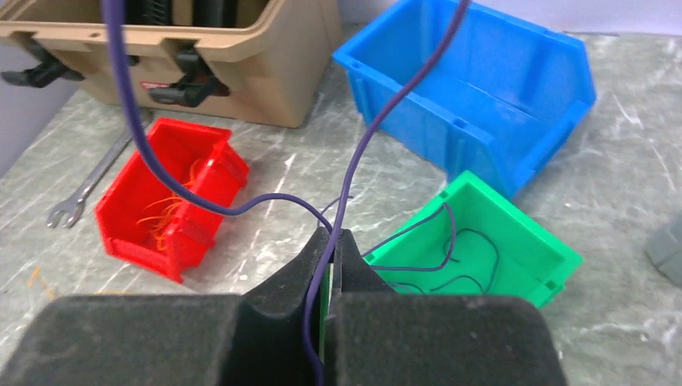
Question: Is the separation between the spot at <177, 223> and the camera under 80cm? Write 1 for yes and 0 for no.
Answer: 1

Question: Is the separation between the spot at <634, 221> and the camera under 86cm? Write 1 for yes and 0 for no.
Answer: 1

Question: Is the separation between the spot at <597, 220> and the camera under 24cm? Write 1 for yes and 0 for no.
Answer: 0

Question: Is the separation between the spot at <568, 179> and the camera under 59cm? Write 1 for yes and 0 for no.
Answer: 1

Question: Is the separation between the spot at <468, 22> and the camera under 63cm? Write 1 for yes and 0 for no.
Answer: 1

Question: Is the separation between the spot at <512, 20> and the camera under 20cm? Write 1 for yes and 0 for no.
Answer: 0

